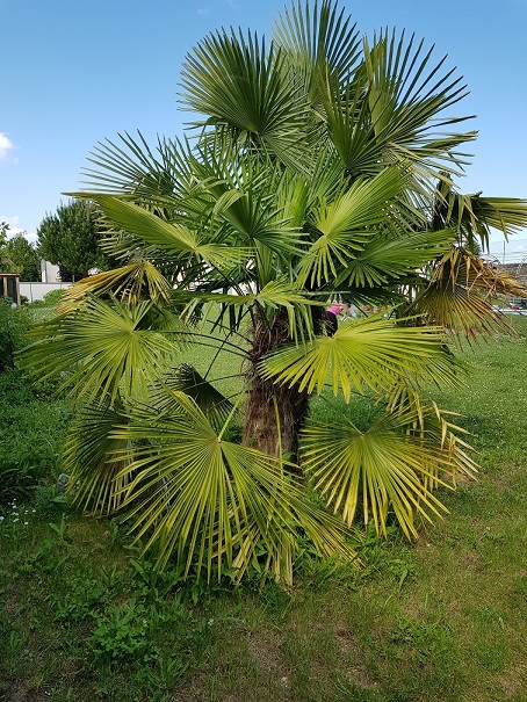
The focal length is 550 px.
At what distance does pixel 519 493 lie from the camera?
400 cm

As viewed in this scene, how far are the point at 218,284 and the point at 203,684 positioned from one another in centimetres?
214

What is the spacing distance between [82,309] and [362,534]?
79.1 inches

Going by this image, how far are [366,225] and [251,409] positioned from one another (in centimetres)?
127

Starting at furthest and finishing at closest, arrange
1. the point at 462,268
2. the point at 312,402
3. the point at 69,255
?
the point at 69,255 > the point at 312,402 > the point at 462,268

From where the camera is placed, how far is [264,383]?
10.8 feet

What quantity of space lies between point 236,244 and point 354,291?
796 mm

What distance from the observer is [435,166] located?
11.9ft

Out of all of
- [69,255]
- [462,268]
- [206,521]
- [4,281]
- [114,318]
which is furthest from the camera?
[69,255]

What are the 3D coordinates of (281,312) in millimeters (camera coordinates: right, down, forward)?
(109, -231, 3348)

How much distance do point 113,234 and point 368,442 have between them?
2.36m

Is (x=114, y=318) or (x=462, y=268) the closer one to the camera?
(x=114, y=318)

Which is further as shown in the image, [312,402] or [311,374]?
[312,402]

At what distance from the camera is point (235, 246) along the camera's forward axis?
10.0 ft

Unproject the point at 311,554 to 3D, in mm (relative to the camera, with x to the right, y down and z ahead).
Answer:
(262, 1105, 3020)

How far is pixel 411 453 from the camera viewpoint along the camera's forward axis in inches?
119

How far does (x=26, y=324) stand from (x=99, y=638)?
18.9 ft

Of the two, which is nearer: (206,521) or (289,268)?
(206,521)

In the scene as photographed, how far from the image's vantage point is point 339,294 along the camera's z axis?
3361mm

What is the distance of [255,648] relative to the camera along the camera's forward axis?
7.95 ft

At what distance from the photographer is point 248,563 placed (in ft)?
9.30

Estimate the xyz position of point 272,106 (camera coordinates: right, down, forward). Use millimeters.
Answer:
(58, -1641, 3719)

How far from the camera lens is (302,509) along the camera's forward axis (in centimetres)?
284
